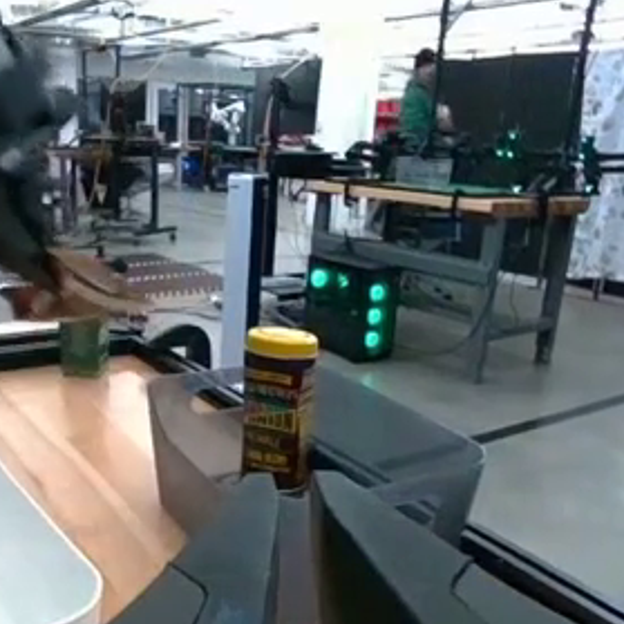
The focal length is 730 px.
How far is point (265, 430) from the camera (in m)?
0.53
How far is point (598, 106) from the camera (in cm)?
439.2
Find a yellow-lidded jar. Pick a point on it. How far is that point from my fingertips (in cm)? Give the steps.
Where the fingertips would meet: pixel (283, 512), depth: about 10.9 cm
Yellow-lidded jar: pixel (285, 347), depth: about 49.9 cm
Ahead = object depth - fingertip depth = 49.9 - 10.9 = 39.0 cm
Right of the fingertips: about 3.9 cm
Down from the fingertips: about -4.6 cm
Straight-line distance = sqrt(ahead^2 + right^2 + down^2) = sqrt(39.0^2 + 3.9^2 + (-4.6)^2) = 39.5 cm
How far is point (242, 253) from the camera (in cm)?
315.1
